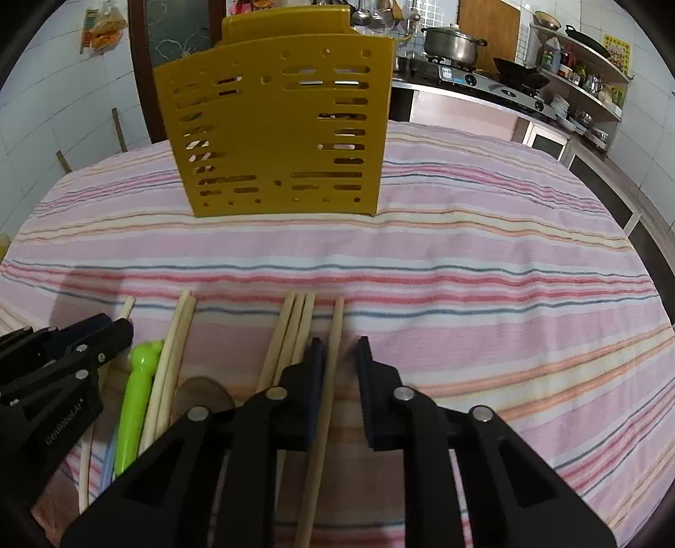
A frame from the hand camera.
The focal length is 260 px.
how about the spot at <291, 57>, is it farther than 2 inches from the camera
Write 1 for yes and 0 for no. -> 1
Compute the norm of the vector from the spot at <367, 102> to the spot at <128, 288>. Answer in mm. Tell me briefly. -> Taking depth into account, the spot at <367, 102> and the spot at <128, 288> are 201 millimeters apart.
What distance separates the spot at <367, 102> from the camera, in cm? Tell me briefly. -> The camera is separated from the spot at <367, 102> by 12.8 centimeters.
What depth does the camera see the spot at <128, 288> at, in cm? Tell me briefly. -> The camera is separated from the spot at <128, 288> by 14.0 centimeters.
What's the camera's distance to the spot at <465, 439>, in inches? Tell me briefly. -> The distance from the camera to the spot at <465, 439> is 2.5 inches.
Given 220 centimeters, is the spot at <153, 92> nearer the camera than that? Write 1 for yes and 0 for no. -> 1
